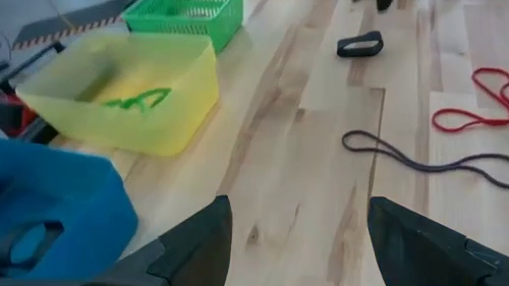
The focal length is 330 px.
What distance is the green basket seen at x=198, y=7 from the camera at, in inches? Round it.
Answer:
Measured from the camera, the green basket seen at x=198, y=7 is 20 inches away.
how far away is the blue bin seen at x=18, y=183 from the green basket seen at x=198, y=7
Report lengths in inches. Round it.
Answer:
Going straight from the green basket seen at x=198, y=7 to the blue bin seen at x=18, y=183 covers 14 inches.
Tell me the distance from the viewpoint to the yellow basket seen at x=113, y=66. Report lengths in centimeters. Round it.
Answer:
The yellow basket seen at x=113, y=66 lies at roughly 43 centimeters from the camera.
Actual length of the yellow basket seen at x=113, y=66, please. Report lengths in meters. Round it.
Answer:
The span of the yellow basket seen at x=113, y=66 along its longest direction is 0.21 meters.
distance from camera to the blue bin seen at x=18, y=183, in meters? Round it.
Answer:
In this image, the depth of the blue bin seen at x=18, y=183 is roughly 0.33 meters.
